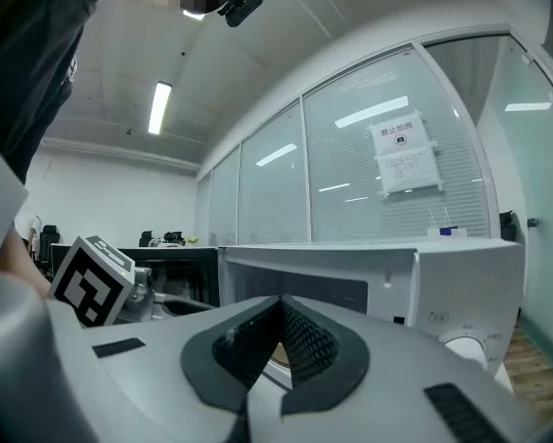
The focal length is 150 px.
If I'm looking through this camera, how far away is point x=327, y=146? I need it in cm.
approximately 105.0 centimeters
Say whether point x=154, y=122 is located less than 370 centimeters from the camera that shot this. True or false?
true
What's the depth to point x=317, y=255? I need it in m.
approximately 0.165 meters
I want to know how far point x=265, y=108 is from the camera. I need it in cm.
approximately 168.0 centimeters
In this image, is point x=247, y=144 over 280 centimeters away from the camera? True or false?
false
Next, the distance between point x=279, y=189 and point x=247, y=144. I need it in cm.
approximately 98.7 centimeters
